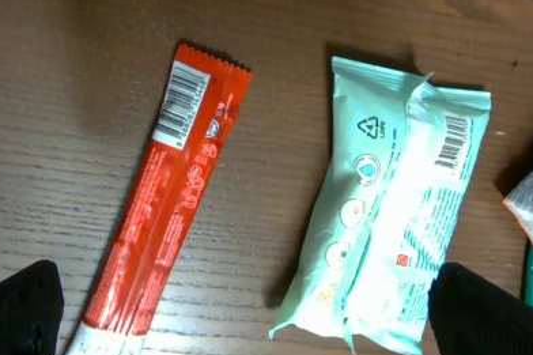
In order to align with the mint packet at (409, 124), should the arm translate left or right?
Right
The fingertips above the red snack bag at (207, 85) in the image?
No
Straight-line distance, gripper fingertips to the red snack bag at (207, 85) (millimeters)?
Approx. 102 millimeters
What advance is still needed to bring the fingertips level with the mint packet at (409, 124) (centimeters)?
Approx. 9.7 centimeters
